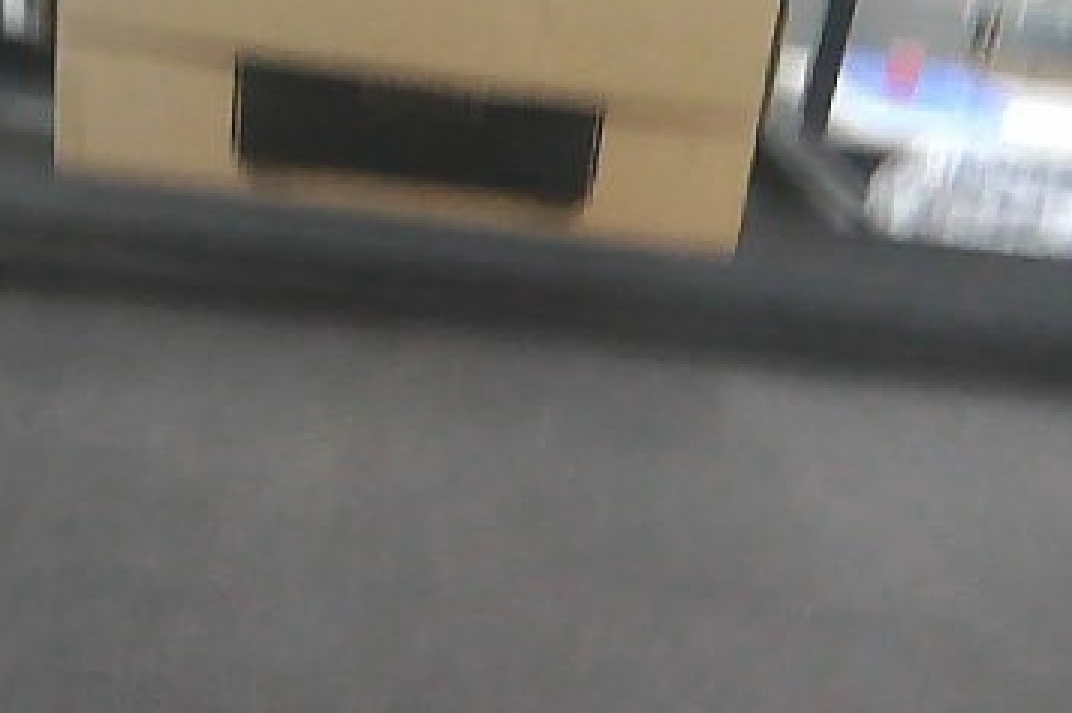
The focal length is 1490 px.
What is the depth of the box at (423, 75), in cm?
96.0
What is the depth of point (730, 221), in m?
1.029
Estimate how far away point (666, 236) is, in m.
1.029
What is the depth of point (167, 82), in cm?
95.6
